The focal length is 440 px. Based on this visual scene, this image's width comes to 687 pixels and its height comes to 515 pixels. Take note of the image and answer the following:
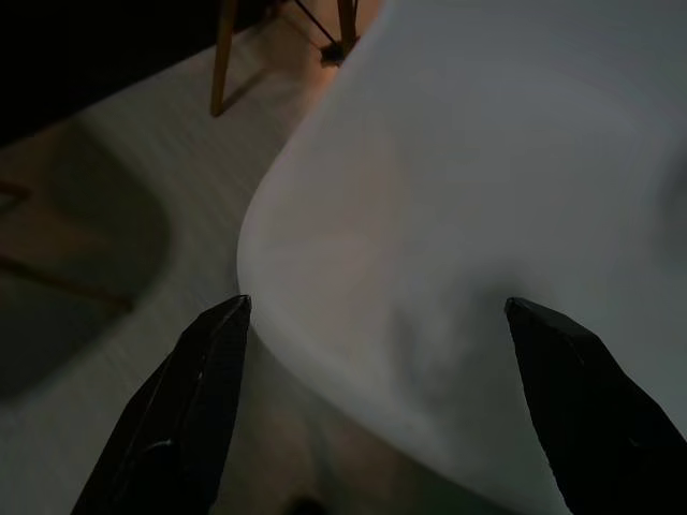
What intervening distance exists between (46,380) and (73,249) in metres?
0.25

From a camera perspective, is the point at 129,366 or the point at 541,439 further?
the point at 129,366

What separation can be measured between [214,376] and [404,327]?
260 millimetres

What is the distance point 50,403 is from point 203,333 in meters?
0.91

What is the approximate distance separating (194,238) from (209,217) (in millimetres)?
53

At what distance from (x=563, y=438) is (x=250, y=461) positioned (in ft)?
2.61

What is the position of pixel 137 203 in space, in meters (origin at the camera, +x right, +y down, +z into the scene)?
(-0.430, -0.104, 0.911)

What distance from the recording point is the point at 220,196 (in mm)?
908

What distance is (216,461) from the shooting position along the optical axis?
0.08 metres

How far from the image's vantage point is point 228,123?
3.270ft

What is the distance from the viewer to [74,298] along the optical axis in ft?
2.76

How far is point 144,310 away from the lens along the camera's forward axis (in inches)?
32.64

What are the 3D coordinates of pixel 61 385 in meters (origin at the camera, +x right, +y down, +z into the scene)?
(-0.521, 0.245, 0.805)

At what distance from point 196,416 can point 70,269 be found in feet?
3.07

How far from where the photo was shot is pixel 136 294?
2.751 feet

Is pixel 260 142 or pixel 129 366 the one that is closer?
pixel 129 366

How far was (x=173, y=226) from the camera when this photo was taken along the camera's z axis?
88.5cm

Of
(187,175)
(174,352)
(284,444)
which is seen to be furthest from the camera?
(187,175)

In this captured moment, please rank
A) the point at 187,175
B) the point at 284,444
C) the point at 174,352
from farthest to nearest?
the point at 187,175 > the point at 284,444 > the point at 174,352

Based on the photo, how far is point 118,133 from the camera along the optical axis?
100.3 centimetres

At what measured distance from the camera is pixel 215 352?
0.08 metres

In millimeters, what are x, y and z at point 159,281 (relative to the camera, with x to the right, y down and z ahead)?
(-357, 55, 844)
